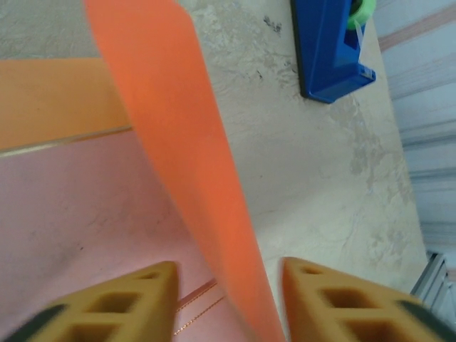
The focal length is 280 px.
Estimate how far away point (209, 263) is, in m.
0.142
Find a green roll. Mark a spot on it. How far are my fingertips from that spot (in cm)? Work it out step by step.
Where the fingertips would meet: pixel (227, 270), depth ≈ 9.4 cm
Green roll: pixel (361, 11), depth ≈ 30.3 cm
Ahead = object depth - fingertip depth = 30.3 - 9.4 = 20.9 cm
Right of the fingertips ≈ 15.0 cm
Down from the fingertips ≈ -20.9 cm
Straight-line distance = √(ahead² + right² + down²) = √(20.9² + 15.0² + (-20.9)²) = 33.1 cm
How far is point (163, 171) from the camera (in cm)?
13.0
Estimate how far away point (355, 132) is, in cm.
41.0
